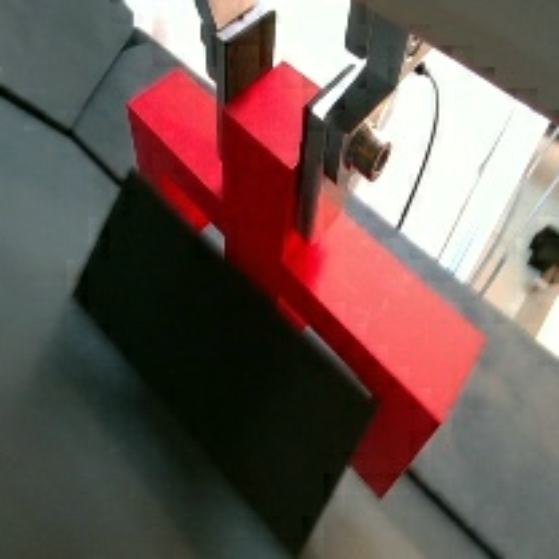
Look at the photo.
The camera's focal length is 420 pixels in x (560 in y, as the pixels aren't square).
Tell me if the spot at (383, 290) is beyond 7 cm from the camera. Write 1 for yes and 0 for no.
1
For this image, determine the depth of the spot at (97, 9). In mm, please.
524 mm
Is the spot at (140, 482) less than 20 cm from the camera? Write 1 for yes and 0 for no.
1
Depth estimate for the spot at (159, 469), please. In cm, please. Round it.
13 cm
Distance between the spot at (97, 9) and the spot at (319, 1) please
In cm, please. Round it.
31 cm
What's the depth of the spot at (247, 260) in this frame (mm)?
156 mm
